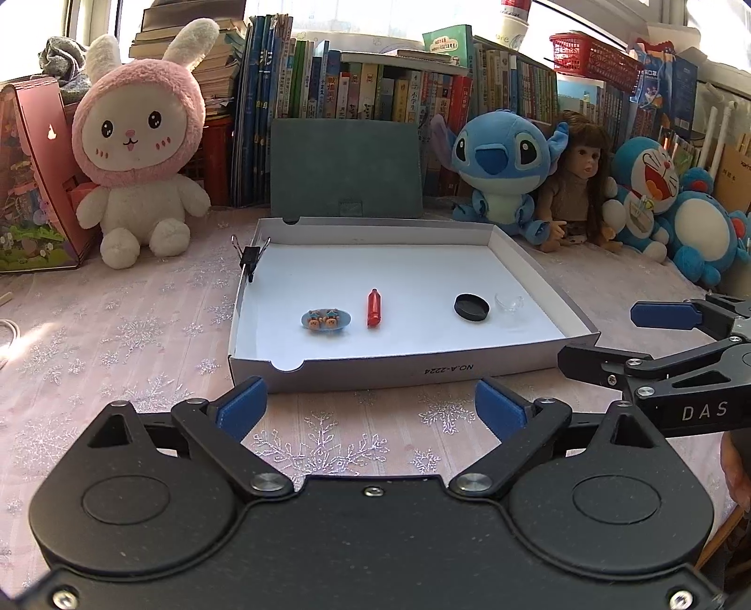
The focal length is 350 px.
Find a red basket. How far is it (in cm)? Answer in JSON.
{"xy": [580, 54], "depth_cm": 49.5}
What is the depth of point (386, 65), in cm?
46.8
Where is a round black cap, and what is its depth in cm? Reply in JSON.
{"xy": [473, 308], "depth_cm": 32.4}
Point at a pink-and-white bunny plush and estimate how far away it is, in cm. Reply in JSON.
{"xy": [141, 113], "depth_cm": 26.7}
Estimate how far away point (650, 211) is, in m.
0.519
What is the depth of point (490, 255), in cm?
43.5
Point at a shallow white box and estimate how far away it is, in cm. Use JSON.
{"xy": [319, 263], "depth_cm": 37.5}
